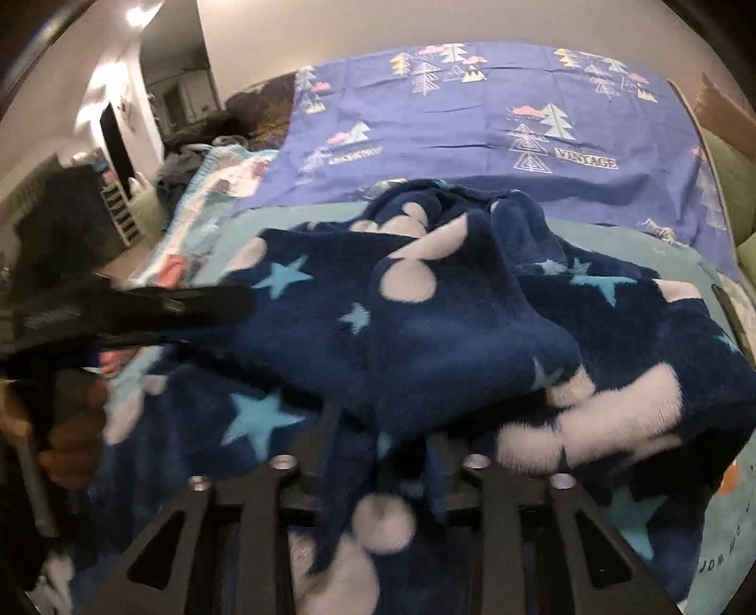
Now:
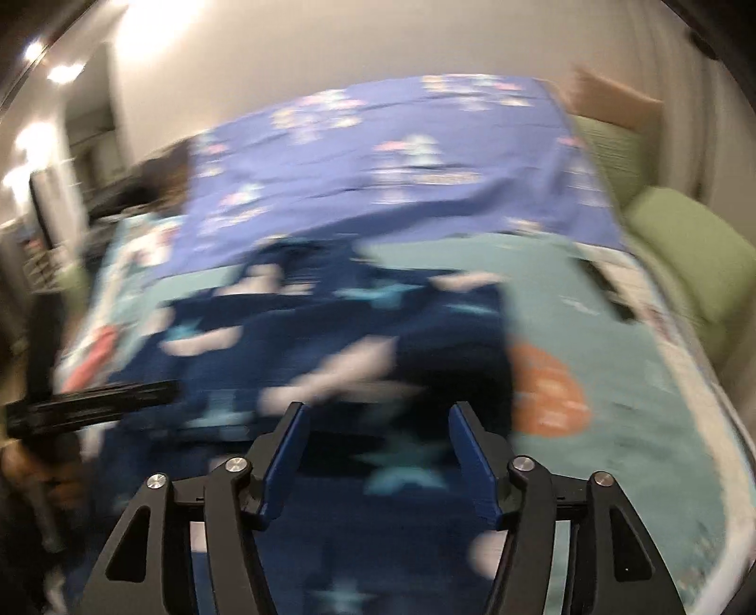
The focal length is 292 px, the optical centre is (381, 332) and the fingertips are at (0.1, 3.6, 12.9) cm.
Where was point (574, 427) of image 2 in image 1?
[729, 484]
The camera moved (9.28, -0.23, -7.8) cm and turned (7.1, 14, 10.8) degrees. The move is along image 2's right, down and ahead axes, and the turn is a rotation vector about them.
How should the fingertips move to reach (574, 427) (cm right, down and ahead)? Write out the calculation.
Match in image 1: (729, 484)
Lens distortion: too large to triangulate
Estimated depth: about 18.6 cm
Right of the camera: about 15.4 cm
Down from the camera: about 7.6 cm
From the fingertips = (right, down, depth) - fingertips = (15.4, 7.6, 18.6) - (0.1, 3.6, 12.9) = (15.3, 4.0, 5.7) cm
Between the fingers? no
